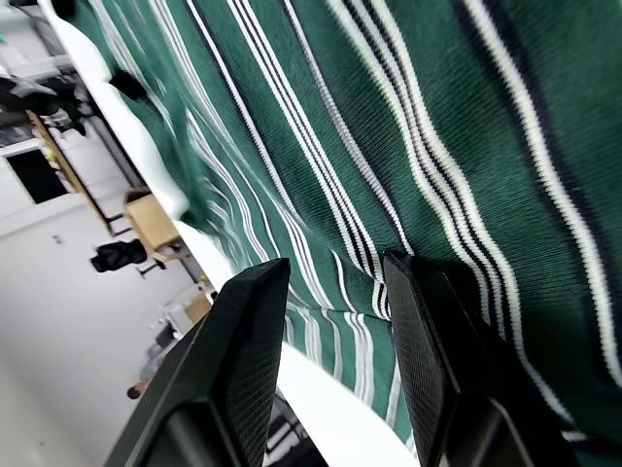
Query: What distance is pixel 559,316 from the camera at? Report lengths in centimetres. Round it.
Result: Depth: 7 cm.
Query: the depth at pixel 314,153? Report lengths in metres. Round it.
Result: Around 0.10 m.
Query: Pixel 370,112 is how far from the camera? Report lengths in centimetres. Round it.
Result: 8 cm.
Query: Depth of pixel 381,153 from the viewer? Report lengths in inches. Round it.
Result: Looks like 3 in.
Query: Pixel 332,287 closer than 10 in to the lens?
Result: Yep.
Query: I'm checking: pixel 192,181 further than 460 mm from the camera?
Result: Nope.
